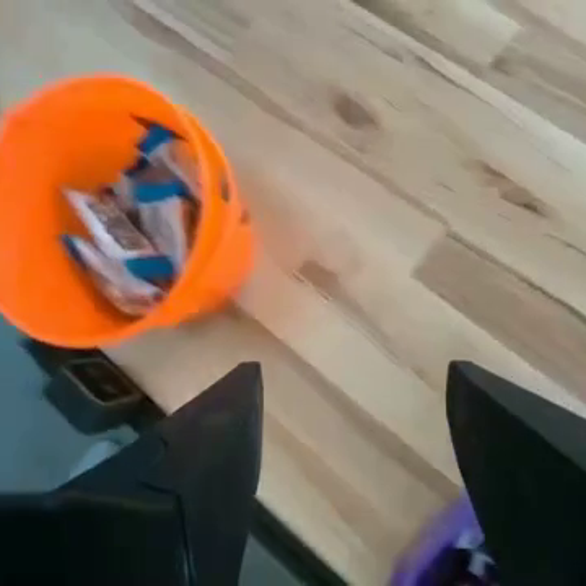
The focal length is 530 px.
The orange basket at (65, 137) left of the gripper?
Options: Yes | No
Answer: Yes
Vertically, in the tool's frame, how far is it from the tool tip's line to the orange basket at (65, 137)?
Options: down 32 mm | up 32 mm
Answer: up 32 mm
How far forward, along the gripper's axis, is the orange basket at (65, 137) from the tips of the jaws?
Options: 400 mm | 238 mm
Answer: 238 mm
